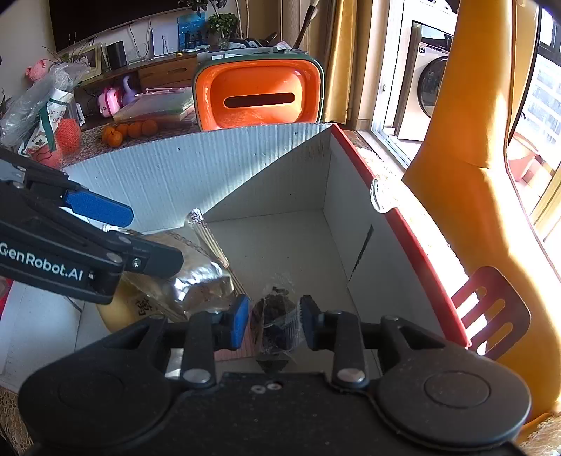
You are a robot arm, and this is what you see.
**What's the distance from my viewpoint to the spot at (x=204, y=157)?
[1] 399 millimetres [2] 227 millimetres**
[2]

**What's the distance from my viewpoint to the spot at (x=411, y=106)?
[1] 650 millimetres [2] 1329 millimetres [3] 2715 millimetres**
[2]

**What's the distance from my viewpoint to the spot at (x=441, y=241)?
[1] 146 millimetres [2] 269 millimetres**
[2]

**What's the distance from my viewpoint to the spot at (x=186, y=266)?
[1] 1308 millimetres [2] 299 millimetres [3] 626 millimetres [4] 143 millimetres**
[4]

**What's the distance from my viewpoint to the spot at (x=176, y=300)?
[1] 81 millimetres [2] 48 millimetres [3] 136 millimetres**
[3]

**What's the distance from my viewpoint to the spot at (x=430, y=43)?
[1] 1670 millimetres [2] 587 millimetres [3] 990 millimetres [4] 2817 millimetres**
[3]

